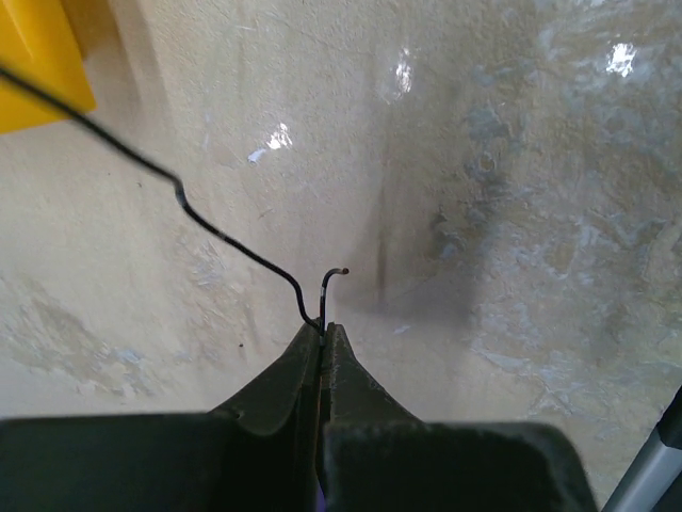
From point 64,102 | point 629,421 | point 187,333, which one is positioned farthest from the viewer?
point 187,333

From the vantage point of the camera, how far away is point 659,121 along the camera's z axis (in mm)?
95

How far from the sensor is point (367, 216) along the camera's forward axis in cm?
13.6

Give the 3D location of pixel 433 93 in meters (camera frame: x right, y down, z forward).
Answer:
(0.022, -0.043, 0.108)

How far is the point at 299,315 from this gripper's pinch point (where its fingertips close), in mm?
28

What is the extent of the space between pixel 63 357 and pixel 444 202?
0.282 metres

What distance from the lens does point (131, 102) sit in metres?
0.142

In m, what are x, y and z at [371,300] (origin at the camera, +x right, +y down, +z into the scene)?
(0.009, 0.015, 0.156)

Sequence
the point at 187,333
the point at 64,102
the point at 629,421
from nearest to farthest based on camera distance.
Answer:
1. the point at 64,102
2. the point at 629,421
3. the point at 187,333

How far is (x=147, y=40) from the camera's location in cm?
12.7

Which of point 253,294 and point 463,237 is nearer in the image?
point 463,237

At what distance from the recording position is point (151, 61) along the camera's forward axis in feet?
0.429

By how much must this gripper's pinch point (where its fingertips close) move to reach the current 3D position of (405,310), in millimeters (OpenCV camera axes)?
(29, -5, 5)

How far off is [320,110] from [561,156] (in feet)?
0.220

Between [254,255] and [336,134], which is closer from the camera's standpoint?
[336,134]

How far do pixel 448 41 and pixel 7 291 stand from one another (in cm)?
28.7

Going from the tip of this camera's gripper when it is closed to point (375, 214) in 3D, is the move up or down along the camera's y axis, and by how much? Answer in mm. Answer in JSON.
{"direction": "up", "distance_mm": 39}

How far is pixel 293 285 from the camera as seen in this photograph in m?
0.165

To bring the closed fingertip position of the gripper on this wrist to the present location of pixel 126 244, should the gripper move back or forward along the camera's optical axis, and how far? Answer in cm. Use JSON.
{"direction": "forward", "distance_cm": 3.9}

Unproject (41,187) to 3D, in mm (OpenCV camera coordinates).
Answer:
(-138, -32, 184)

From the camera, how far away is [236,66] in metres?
0.122

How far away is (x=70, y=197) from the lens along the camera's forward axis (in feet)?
0.596

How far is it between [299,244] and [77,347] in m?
0.198

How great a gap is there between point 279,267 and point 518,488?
13.9 centimetres

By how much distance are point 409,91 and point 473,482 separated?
10.0cm

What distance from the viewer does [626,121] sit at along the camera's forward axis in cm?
9.7

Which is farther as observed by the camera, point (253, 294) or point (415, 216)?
point (253, 294)
